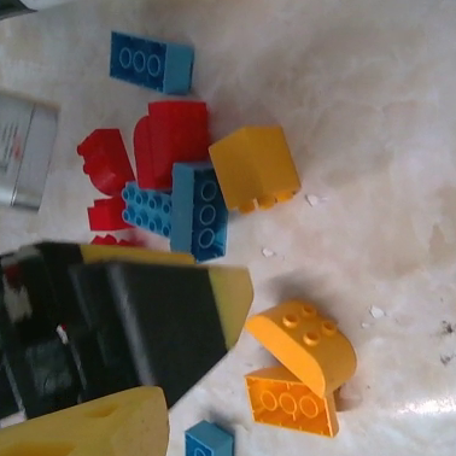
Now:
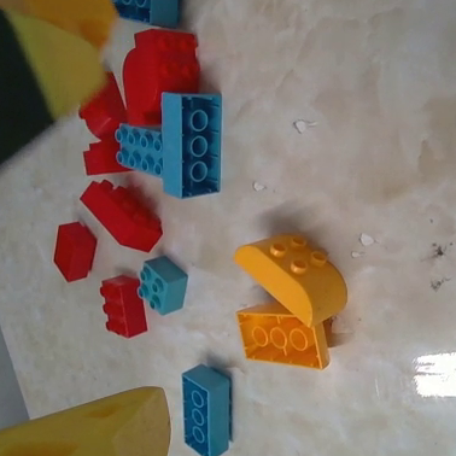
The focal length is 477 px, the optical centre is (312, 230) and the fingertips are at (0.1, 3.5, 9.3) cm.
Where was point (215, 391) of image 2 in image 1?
[219, 450]
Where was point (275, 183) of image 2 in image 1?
[285, 251]
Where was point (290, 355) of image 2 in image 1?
[299, 420]
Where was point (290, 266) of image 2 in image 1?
[302, 337]
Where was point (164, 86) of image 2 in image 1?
[175, 152]
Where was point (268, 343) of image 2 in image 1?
[277, 407]
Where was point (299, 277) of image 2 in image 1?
[311, 349]
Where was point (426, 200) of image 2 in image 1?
[437, 280]
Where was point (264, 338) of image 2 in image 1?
[273, 403]
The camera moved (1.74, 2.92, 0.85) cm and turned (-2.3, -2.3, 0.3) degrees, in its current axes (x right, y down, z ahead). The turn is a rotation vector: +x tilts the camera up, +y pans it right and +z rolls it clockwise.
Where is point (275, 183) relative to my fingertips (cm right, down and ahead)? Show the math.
In image 1: (285, 251)
Lens distortion: small
With the camera's turn undone = (285, 251) rotated by (2.3, 2.3, -0.3) degrees = (304, 232)
Parallax in y = 232 - 183 = 49 px
Pixels from centre = 232 - 230 = 2 px
Depth = (focal length * move down - pixels from centre * move ahead) / parallax = (477 * 2.92 - 2 * 0.85) / 49 = (1392.84 - 1.7) / 49 = 1391.14 / 49 = 28.4 cm
Right of the camera = (x - centre x) * depth / focal length = (275 - 312) * 28.4 / 477 = -2.2 cm
Down from the camera = (y - centre y) * depth / focal length = (183 - 230) * 28.4 / 477 = -2.8 cm
Offset = (right, down, depth) - fingertips = (-2.2, -2.8, 28.4) - (0.1, 3.5, 9.3) = (-2.3, -6.3, 19.1) cm
Is that point where the fingertips would close? no
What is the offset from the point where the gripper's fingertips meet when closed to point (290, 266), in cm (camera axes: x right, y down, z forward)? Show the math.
In image 1: (302, 337)
Lens distortion: small
With the camera's turn undone = (302, 337) rotated by (2.3, 2.3, -0.3) degrees = (322, 317)
Parallax in y = 317 - 266 = 51 px
Pixels from centre = 317 - 230 = 87 px
Depth = (focal length * move down - pixels from centre * move ahead) / parallax = (477 * 2.92 - 87 * 0.85) / 51 = (1392.84 - 73.95) / 51 = 1318.89 / 51 = 25.9 cm
Right of the camera = (x - centre x) * depth / focal length = (290 - 312) * 25.9 / 477 = -1.2 cm
Down from the camera = (y - centre y) * depth / focal length = (266 - 230) * 25.9 / 477 = 2.0 cm
Offset = (right, down, depth) - fingertips = (-1.2, 2.0, 25.9) - (0.1, 3.5, 9.3) = (-1.3, -1.5, 16.6) cm
Is that point where the fingertips would close? no
